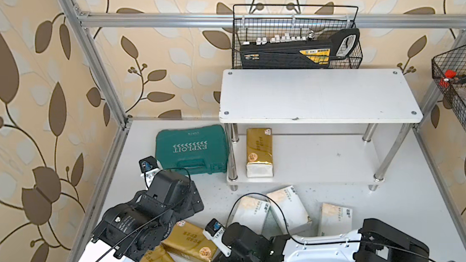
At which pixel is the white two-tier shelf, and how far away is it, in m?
(326, 127), 1.233 m
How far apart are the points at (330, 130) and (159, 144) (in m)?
0.644
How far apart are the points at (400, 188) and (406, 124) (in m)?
0.328
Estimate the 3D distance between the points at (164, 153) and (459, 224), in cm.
99.7
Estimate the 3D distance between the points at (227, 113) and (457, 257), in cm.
78.7
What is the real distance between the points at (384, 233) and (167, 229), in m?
0.369
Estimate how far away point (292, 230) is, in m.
0.901
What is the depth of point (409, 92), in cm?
81.2
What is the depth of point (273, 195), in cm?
95.6
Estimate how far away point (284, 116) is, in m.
0.754
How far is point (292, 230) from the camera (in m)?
0.903
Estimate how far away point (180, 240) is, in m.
0.844
